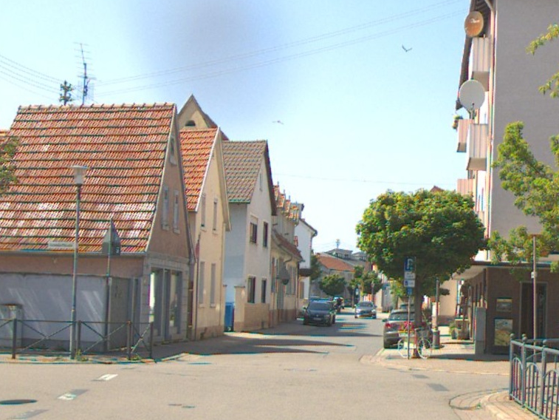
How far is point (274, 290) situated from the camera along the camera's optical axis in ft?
217

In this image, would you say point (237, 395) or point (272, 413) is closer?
point (272, 413)

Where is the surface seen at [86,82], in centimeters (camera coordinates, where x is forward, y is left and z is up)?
(4279, 660, 417)

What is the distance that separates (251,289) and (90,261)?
73.6ft

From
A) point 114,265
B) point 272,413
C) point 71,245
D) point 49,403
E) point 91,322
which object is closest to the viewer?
point 272,413

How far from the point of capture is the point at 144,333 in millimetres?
37452

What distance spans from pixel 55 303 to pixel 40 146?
9.34 metres

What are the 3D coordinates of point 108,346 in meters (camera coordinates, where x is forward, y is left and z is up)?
(33.08, 4.63, -3.55)

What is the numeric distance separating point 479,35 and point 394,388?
29.1 m

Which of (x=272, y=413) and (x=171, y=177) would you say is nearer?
(x=272, y=413)

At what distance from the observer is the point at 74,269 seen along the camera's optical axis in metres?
38.1

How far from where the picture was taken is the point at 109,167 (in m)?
39.9

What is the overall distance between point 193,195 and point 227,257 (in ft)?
41.5

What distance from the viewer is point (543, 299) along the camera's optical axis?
38970 mm

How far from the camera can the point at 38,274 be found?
33.8 meters

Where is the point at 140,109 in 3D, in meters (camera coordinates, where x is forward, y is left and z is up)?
(41.14, 4.60, 3.19)

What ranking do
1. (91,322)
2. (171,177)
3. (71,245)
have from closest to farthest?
(71,245) < (91,322) < (171,177)

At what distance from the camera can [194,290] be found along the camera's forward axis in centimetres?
4451

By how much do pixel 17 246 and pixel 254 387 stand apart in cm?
1889

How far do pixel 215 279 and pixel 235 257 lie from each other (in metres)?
8.01

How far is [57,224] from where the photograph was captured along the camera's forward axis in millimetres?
38908

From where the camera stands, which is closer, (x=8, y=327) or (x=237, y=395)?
(x=237, y=395)

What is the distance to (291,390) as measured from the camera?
2106 cm
